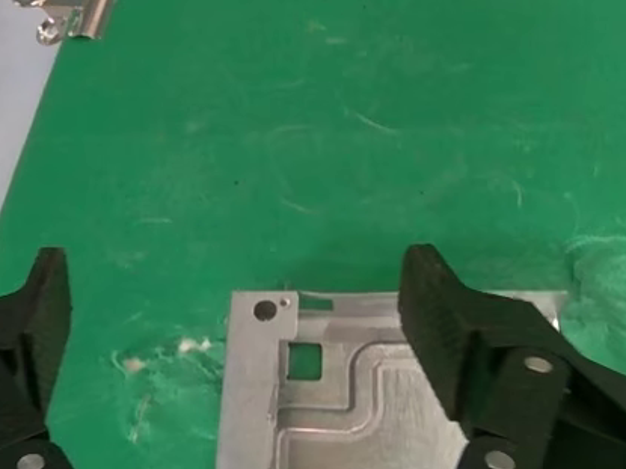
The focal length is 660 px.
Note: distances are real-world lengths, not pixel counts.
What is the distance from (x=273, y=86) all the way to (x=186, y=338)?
13.2 centimetres

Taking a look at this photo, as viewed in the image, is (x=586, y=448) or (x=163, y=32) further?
(x=163, y=32)

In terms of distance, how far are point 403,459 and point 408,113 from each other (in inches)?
5.84

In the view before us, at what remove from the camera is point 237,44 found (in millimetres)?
333

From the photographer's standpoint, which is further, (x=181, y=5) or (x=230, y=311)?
(x=181, y=5)

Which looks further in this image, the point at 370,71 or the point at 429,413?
the point at 370,71

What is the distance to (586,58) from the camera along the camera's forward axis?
30.6 cm

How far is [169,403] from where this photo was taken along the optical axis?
0.236 metres

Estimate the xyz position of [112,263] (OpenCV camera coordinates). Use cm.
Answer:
(-8.5, 1.2, 27.0)

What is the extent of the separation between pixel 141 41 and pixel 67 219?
11.5cm

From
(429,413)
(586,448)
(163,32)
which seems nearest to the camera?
(586,448)

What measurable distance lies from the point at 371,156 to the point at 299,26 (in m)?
0.091

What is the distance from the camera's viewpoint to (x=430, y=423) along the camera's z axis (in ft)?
0.738

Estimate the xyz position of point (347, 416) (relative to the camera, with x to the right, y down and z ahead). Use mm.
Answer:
(11, 62, 228)

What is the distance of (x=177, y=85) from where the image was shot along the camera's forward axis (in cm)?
32.2

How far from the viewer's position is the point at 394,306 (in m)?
0.248

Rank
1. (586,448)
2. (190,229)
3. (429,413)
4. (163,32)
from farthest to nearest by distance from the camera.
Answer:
(163,32) > (190,229) > (429,413) > (586,448)

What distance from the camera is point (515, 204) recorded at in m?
0.270

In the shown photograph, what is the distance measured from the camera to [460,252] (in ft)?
0.854

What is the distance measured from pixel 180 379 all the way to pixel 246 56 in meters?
0.168

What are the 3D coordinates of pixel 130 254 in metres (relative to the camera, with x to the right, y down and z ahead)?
(-0.078, 0.008, 0.272)

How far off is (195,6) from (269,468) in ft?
0.811

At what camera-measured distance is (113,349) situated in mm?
249
